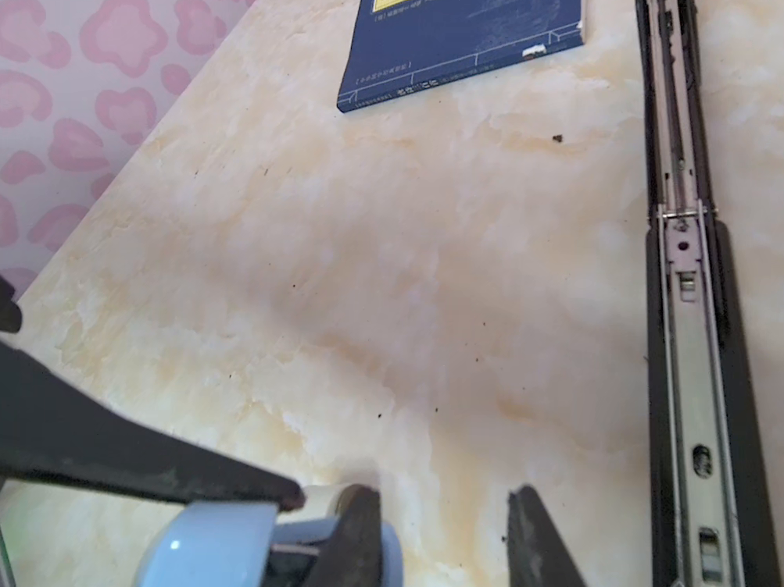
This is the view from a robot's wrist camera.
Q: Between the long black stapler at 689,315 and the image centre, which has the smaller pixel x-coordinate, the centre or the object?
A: The centre
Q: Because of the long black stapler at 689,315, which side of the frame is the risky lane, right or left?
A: Right
